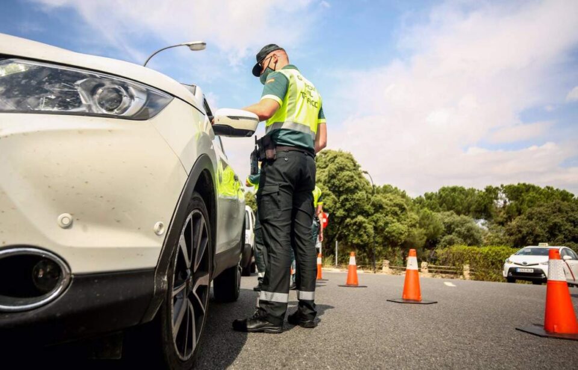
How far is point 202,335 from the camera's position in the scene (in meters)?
2.45

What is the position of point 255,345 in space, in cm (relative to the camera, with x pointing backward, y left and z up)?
(-277, 20, -97)

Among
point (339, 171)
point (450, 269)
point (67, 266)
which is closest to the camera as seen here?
point (67, 266)

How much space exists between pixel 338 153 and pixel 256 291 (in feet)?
103

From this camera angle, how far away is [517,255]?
56.4 feet

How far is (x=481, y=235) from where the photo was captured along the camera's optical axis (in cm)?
5672

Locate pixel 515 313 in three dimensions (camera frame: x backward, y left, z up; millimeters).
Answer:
(-4891, -2405, -1370)

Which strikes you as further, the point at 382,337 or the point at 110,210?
the point at 382,337

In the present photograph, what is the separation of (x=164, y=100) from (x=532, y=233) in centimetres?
4876

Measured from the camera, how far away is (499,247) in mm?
29969

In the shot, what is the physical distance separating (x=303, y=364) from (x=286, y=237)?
1049 mm

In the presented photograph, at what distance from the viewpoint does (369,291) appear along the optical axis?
23.1 ft

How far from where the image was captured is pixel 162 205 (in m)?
1.71

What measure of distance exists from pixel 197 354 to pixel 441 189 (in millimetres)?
70231

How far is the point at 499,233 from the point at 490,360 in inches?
2174

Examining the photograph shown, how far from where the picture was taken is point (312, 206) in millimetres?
3600

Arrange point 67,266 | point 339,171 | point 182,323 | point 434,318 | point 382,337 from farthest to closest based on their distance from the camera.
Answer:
1. point 339,171
2. point 434,318
3. point 382,337
4. point 182,323
5. point 67,266

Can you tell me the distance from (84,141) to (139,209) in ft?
0.96

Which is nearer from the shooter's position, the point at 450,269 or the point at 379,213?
the point at 450,269

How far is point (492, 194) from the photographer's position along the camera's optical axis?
211 feet

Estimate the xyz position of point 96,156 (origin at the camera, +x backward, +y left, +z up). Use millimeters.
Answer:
(-1508, 633, 93)

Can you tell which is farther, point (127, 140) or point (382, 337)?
point (382, 337)

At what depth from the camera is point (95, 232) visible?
58.6 inches
